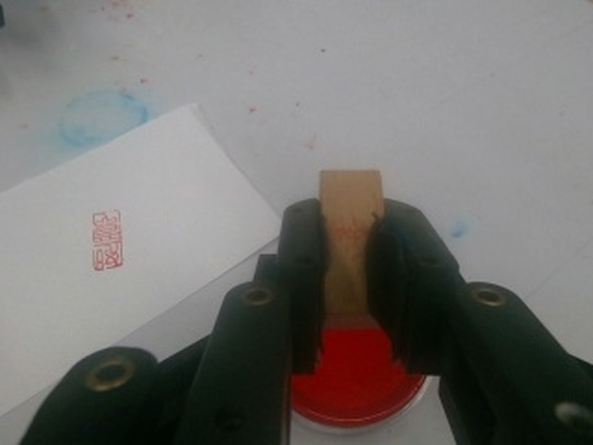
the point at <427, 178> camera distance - 22.6 centimeters
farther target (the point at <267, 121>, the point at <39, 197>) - the point at <267, 121>
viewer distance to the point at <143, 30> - 27.8 centimeters
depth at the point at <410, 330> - 7.8 centimeters
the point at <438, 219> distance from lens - 21.3 centimeters
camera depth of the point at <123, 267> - 19.1 centimeters
